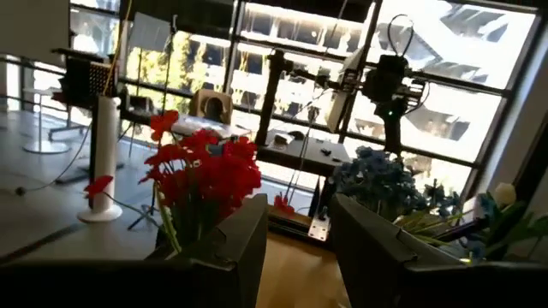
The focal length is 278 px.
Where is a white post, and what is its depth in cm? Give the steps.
Location: (105, 147)
Edges: (98, 222), (117, 109)
Span in the image = √((117 - 98)² + (222 - 109)²) = 115 px
Real span ≈ 90.5 cm
Depth = focal length × real span / span in the image = 278 × 90.5 / 115 = 218.8 cm
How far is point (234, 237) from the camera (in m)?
0.069
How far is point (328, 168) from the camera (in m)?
1.172
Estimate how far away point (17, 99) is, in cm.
385.6
